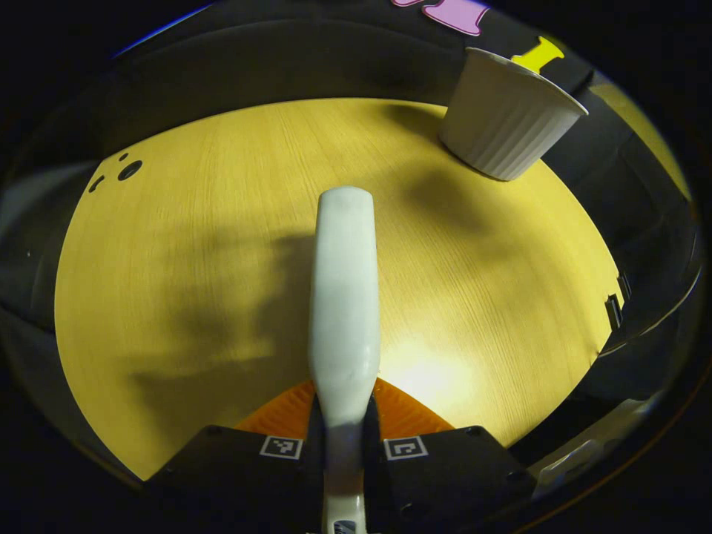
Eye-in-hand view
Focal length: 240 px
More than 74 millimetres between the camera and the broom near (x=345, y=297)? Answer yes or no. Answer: yes
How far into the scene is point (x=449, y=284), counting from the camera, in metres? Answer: Around 0.229 metres.
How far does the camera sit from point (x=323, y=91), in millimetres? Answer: The depth is 314 millimetres.
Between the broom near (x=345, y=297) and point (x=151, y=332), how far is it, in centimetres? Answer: Looks like 21.8 centimetres.
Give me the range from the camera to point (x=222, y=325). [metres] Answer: Looks like 0.183 metres.
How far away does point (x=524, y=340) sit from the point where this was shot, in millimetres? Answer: Roughly 217 millimetres from the viewpoint.
